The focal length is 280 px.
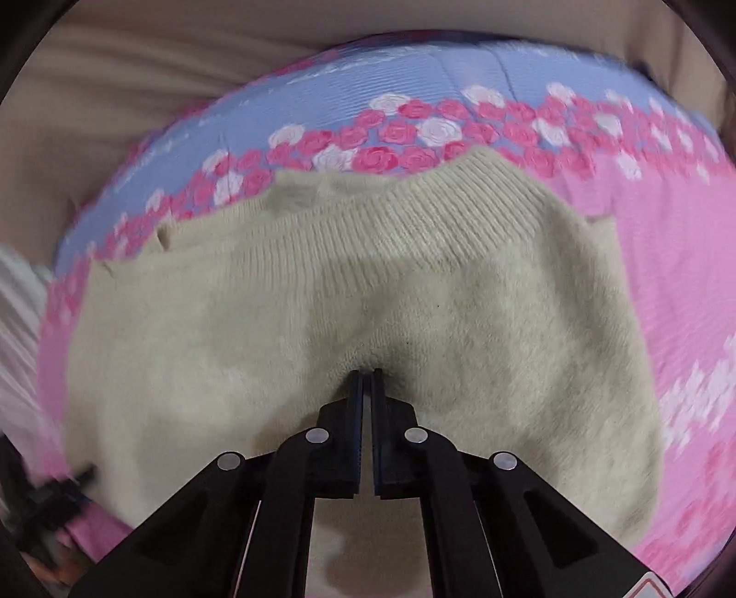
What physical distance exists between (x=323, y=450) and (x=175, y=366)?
0.13 meters

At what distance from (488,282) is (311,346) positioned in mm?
87

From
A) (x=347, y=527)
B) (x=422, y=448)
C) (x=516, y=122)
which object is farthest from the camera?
(x=516, y=122)

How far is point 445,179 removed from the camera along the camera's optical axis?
0.463ft

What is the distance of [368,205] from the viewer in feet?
0.49

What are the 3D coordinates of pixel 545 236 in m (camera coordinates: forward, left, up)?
(0.118, -0.089, 0.037)

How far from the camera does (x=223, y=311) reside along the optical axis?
0.15 m

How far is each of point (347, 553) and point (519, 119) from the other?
1.044 feet

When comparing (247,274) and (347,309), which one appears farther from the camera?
(247,274)

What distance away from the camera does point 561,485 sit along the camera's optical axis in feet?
0.26

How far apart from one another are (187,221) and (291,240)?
137 millimetres

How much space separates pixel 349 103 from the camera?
0.22 meters

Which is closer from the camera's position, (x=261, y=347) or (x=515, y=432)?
(x=515, y=432)

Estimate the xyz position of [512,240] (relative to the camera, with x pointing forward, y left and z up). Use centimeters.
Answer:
(12.3, -7.1, 3.4)

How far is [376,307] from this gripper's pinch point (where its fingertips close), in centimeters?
3.7

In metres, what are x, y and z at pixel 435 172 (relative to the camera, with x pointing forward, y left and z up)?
(0.144, -0.039, 0.078)

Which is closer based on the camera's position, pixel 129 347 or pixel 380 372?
pixel 380 372

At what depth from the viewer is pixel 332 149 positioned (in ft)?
0.66

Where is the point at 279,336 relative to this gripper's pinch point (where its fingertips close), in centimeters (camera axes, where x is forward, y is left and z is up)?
(0.8, 4.5, 2.3)

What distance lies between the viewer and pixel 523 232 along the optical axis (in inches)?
4.82

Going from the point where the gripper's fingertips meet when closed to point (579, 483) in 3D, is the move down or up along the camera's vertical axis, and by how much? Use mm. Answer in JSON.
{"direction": "down", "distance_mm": 35}

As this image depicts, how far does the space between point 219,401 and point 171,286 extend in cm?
10.5

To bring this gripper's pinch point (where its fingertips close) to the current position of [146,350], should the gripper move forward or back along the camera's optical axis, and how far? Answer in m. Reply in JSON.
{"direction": "forward", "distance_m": 0.028}

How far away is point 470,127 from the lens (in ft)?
0.60

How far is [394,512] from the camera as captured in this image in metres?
0.09

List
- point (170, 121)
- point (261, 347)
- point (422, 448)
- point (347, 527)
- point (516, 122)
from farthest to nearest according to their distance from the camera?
point (170, 121) → point (516, 122) → point (261, 347) → point (347, 527) → point (422, 448)

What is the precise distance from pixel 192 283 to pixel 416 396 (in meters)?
0.16
